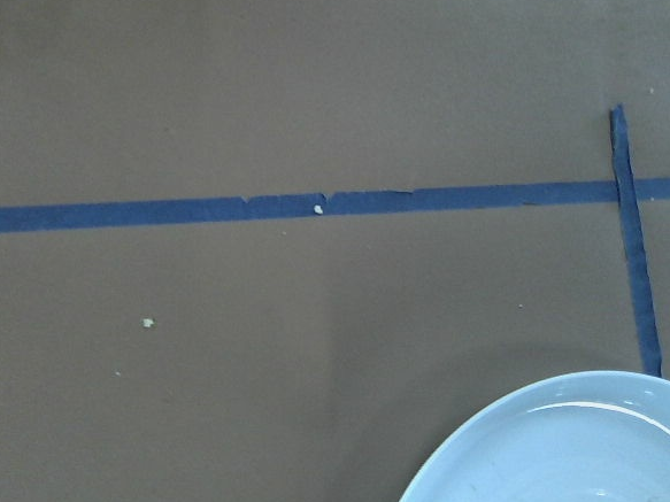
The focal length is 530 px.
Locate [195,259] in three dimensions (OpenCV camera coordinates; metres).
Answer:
(-0.054, 0.003, 0.208)

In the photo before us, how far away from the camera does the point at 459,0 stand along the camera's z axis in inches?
9.44

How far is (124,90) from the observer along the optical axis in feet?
0.700

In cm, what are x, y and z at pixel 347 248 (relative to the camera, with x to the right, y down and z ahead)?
(0.5, -0.1, 21.6)

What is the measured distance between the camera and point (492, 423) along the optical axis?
0.209 metres

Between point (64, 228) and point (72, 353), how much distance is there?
0.047 m

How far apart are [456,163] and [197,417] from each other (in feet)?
0.480

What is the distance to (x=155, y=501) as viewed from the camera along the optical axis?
7.61 inches

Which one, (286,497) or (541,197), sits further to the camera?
(541,197)

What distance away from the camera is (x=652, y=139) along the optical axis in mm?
243

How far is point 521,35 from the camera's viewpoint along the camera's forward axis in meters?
0.242

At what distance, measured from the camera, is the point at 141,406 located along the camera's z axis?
0.197 m

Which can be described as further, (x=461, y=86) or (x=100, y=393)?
(x=461, y=86)

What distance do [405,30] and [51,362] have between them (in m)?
0.196

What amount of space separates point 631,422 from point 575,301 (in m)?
0.053

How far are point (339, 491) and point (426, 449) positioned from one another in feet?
0.122

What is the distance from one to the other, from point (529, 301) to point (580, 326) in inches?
0.99

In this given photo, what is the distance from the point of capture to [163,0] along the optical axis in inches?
8.70

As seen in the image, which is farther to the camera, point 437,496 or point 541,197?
point 541,197

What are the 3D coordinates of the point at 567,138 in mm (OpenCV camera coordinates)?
(103, -50, 237)

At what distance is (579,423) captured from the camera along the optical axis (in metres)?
0.215
